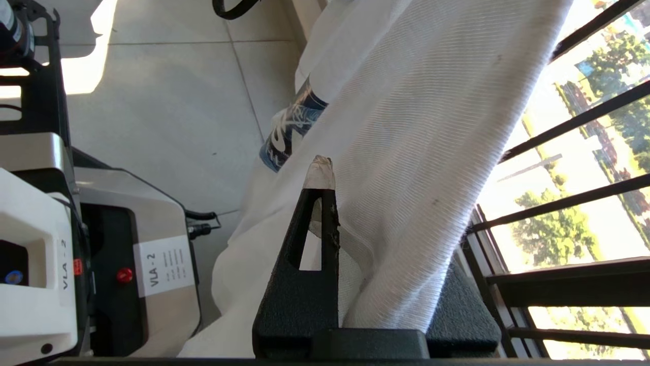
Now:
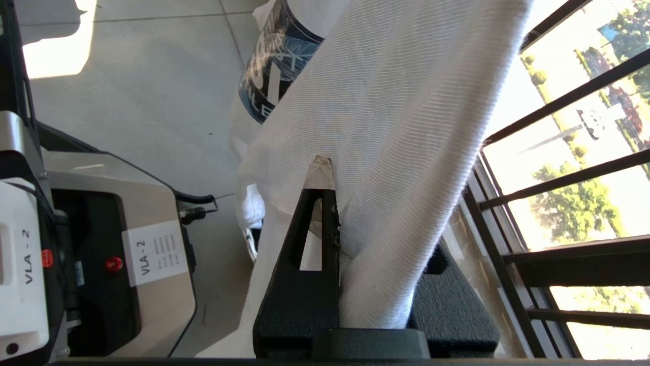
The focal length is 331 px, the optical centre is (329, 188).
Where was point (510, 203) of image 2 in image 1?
[492, 228]
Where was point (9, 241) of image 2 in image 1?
[52, 249]
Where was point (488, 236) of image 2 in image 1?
[473, 258]
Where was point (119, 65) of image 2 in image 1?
[130, 86]
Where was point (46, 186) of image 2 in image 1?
[77, 200]
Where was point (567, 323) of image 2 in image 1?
[544, 341]
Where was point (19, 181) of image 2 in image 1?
[59, 196]
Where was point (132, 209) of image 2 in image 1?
[144, 224]
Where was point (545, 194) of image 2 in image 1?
[527, 220]
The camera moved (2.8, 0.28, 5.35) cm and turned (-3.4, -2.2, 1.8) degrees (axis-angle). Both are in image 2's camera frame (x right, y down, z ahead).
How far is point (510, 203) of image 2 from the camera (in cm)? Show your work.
Same point in image 1: (492, 228)
Lens distortion: small
Without the rotation = (492, 228) rotated by (3.4, 2.2, -1.8) degrees = (508, 203)
Disparity in x = 508 - 510 = -2 px, too small to triangulate
Estimated depth ≈ 72.9 cm
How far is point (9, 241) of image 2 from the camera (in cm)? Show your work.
Same point in image 1: (52, 249)
Lens distortion: too large to triangulate
Estimated depth ≈ 33.3 cm
